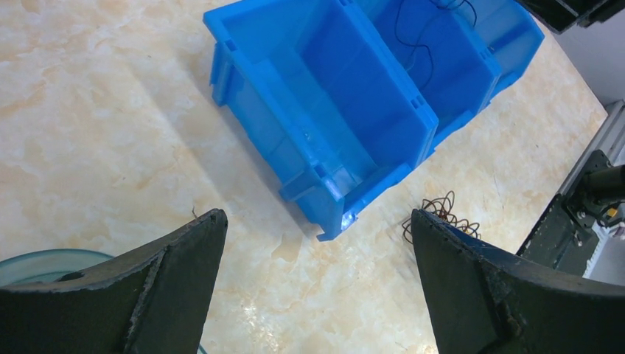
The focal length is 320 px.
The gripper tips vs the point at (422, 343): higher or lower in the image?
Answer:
The gripper tips are higher in the image.
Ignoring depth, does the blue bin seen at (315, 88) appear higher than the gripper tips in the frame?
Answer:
Yes.
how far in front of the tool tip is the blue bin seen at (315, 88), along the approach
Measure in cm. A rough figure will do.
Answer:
Measured along the approach axis, the fingertips are short of the blue bin seen at (315, 88) by 29 cm.
